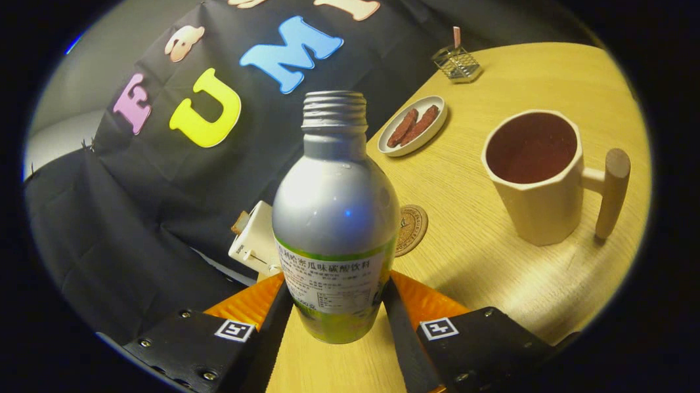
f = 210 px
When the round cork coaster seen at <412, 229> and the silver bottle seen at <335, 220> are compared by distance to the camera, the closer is the silver bottle.
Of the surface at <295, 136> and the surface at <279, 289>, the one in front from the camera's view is the surface at <279, 289>.
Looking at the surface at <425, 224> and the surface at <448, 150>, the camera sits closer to the surface at <425, 224>.
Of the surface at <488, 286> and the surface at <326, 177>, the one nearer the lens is the surface at <326, 177>.
